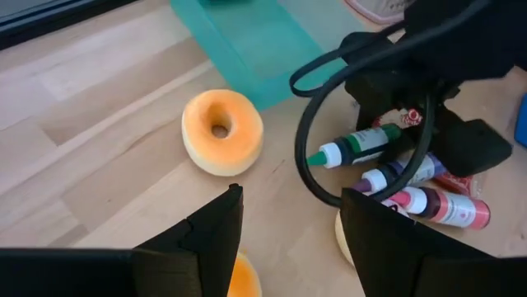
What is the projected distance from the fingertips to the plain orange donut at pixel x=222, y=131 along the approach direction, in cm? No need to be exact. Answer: About 18 centimetres along the axis.
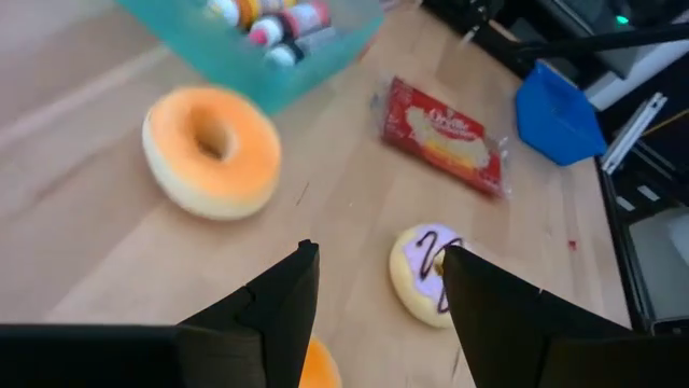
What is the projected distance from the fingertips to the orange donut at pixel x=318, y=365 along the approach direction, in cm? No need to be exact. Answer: About 5 centimetres along the axis.
